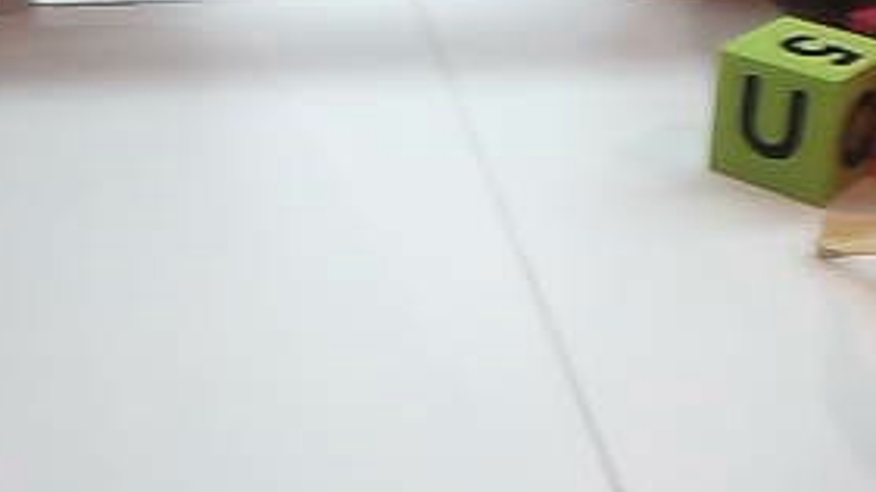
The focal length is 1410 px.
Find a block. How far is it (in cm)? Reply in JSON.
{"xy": [799, 82], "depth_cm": 52.5}
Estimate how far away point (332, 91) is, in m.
0.630
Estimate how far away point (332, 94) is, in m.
0.626
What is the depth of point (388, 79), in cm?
64.3
